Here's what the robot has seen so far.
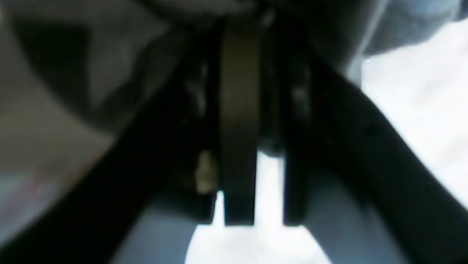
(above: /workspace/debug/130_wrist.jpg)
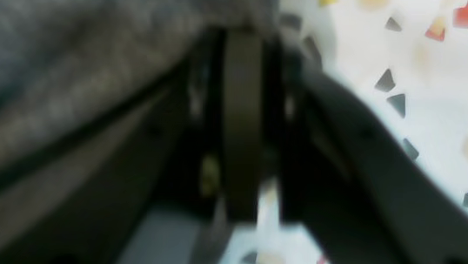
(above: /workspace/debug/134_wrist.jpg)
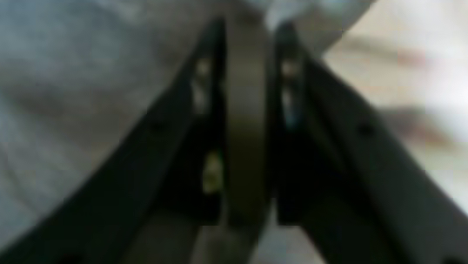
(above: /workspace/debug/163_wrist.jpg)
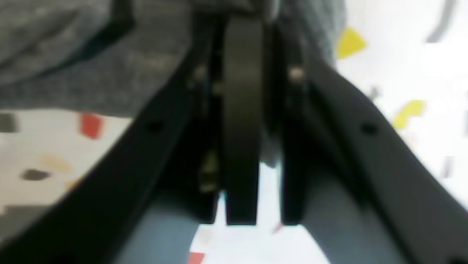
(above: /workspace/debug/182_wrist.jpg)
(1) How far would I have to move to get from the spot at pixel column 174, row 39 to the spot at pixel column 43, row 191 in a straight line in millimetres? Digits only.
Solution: 71
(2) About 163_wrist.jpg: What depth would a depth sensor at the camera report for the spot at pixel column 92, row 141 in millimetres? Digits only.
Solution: 142
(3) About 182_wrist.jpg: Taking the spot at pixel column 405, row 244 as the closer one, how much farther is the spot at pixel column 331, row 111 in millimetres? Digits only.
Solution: 25
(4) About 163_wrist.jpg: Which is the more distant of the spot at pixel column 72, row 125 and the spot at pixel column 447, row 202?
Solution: spot at pixel column 72, row 125
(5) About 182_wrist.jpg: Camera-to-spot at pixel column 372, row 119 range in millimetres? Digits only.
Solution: 84
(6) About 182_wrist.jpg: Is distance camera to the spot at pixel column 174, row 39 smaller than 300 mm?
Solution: yes
